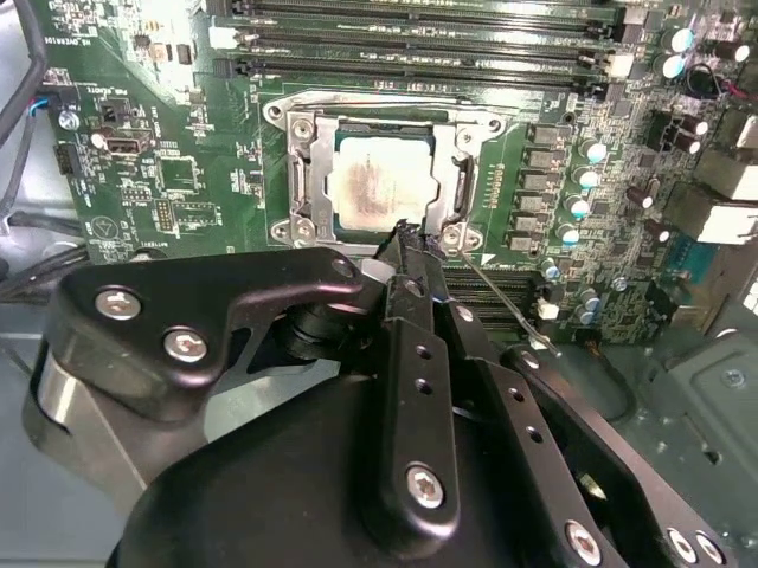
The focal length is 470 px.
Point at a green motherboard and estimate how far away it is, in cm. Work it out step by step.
Pixel: (535, 130)
Edge pixels: (62, 170), (695, 170)
Size in pixels = 695 − 62 = 633 px
Real size ≈ 28.5 cm
Depth = focal length × real size ÷ size in pixels = 470 × 28.5 ÷ 633 = 21.2 cm
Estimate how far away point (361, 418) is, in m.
0.078
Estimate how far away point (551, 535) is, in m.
0.063
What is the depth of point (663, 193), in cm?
21.9
